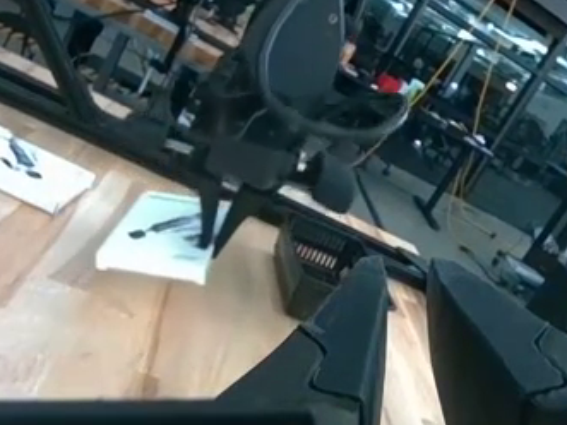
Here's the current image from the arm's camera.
Range to the point at (465, 357)? Give it in m.

0.08 m

Quick one: depth of the point at (232, 256)? Give it in m.

0.62 m

How much more distant from the viewpoint is the point at (526, 170) than the point at (285, 191)? Give it in m.

3.71 m

Looking at this photo, what's the depth of the point at (470, 59)? Give it in m.

4.30 m

i need the depth for the point at (561, 101)
Give it in m.

4.36 m

So how far away from us is the point at (506, 161) in this picture? Give it in m.

4.53 m

